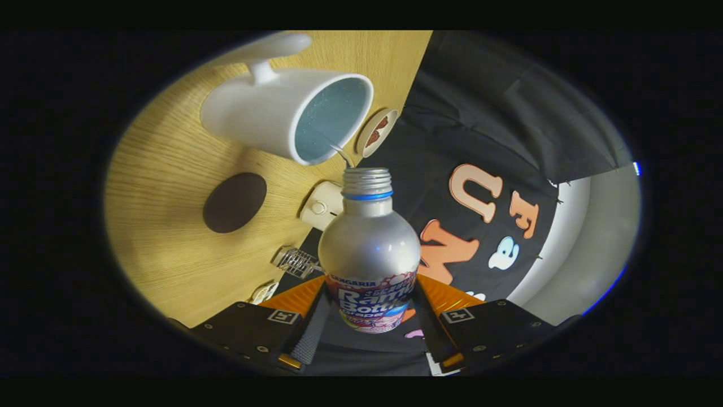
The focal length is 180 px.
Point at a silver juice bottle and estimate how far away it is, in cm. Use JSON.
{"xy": [370, 249], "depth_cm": 9.6}
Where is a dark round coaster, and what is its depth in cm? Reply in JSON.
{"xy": [234, 201], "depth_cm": 18.3}
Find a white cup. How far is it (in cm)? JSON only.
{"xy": [292, 112], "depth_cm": 6.7}
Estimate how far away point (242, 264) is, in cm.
28.9
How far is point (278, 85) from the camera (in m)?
0.07
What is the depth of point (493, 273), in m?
0.72
